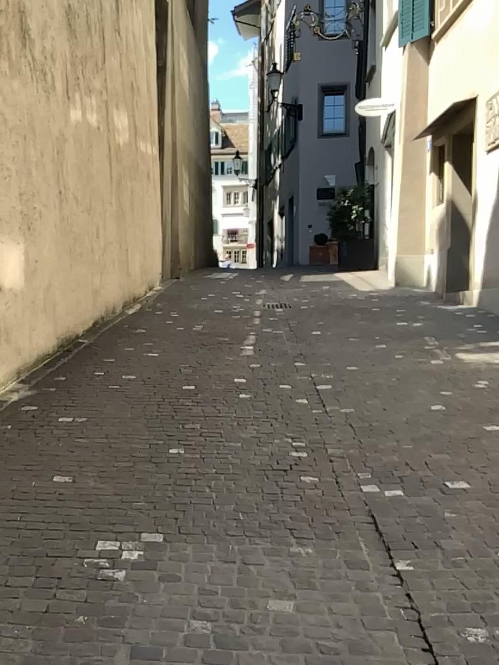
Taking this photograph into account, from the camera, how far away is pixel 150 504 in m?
4.71

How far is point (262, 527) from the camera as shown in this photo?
14.6 feet

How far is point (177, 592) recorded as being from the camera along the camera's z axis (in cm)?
366

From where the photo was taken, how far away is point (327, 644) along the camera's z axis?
329 cm

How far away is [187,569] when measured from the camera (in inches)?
153
